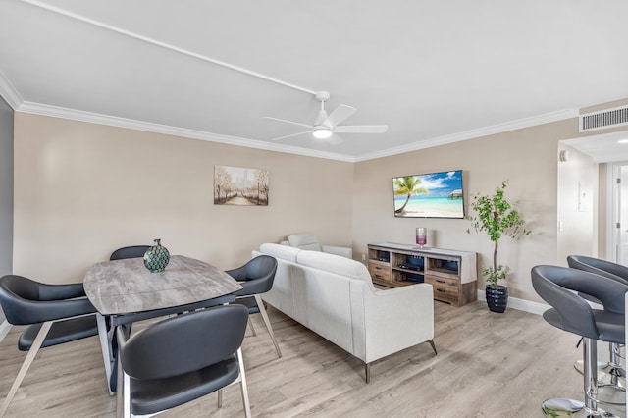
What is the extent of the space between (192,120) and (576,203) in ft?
17.3

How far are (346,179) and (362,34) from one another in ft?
14.2

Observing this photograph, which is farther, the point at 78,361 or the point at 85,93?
the point at 85,93

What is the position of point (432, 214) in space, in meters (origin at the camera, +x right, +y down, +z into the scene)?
(1.95, 0.09, 4.76)

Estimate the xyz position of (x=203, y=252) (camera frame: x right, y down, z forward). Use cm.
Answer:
(-169, 67, 442)

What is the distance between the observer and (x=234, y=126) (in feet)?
13.4

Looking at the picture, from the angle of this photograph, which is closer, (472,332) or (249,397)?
(249,397)

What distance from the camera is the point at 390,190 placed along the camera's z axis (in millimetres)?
5523

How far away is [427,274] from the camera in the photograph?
4.30m

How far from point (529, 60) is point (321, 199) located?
13.1 ft

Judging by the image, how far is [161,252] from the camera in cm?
248

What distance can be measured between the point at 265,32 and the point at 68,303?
2237 millimetres

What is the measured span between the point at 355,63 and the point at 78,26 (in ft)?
6.30

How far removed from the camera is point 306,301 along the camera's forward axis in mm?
2795

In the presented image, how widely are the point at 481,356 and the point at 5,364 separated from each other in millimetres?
4080

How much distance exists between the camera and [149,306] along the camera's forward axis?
1619 mm

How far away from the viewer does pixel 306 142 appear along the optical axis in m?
5.01

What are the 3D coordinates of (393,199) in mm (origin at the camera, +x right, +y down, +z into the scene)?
(1495, -174, 5406)

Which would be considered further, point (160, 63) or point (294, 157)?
point (294, 157)

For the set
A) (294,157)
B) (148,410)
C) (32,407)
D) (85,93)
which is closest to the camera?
(148,410)

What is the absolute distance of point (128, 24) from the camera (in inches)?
72.9

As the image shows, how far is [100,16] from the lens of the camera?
178 cm

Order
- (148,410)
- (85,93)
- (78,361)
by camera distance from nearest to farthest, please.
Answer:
(148,410)
(78,361)
(85,93)
